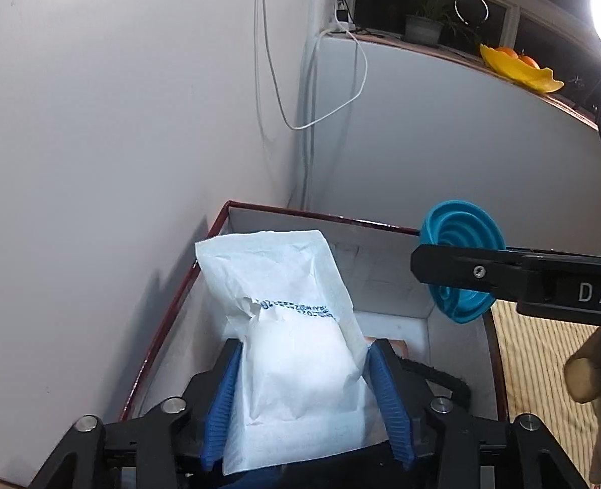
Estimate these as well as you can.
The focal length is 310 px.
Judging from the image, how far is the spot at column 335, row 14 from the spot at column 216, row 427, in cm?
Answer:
88.2 cm
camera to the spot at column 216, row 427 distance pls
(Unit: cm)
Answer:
7.1 cm
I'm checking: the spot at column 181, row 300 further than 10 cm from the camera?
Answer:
yes
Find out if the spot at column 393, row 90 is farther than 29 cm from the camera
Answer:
yes
